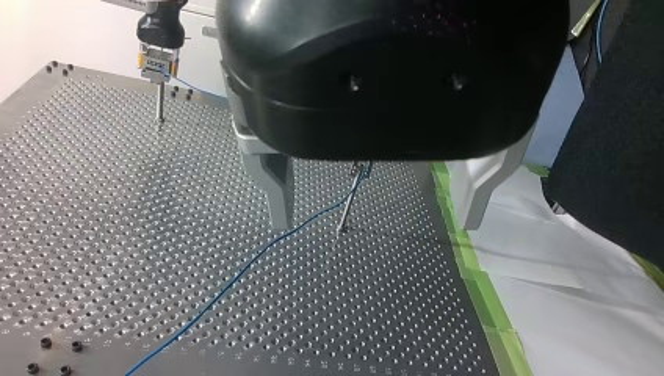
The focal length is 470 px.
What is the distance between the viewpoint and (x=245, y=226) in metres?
0.722

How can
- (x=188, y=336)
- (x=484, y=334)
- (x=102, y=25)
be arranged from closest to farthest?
(x=188, y=336) < (x=484, y=334) < (x=102, y=25)

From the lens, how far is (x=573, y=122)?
110.8cm

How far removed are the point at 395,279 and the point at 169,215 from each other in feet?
1.136

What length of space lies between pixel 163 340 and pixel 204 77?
1.112m

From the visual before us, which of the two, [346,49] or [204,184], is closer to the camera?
[346,49]

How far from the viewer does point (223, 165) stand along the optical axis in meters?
0.839

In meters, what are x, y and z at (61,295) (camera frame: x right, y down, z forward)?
(-0.315, 0.106, 0.546)

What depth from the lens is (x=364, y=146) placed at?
0.320ft

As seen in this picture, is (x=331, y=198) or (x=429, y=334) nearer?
(x=429, y=334)

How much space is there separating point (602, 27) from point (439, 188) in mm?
820

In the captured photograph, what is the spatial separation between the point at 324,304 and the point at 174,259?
0.209 meters

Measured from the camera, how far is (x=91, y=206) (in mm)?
675

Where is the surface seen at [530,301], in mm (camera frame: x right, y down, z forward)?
(304, 156, 753)

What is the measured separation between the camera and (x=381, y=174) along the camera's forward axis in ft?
3.123

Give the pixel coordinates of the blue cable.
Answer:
[235, 278]

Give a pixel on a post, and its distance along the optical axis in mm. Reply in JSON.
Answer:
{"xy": [350, 201], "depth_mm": 744}

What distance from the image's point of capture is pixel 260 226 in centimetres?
73.2

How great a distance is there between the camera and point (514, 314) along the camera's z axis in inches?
28.25
